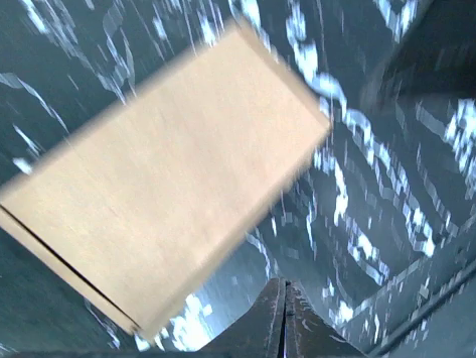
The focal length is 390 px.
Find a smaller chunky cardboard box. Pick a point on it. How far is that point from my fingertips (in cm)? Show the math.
Where the fingertips would meet: at (284, 288), depth ≈ 14.9 cm
Smaller chunky cardboard box: at (137, 208), depth ≈ 20.3 cm
Forward = object depth - fingertip depth = 20.3 - 14.9 = 5.4 cm
Right of the fingertips ≈ -7.7 cm
Down from the fingertips ≈ -3.5 cm
Total distance = √(forward² + right² + down²) = √(5.4² + (-7.7)² + (-3.5)²) = 10.0 cm
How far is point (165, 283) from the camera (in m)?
0.20
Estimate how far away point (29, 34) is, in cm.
24.4
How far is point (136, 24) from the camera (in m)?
0.27
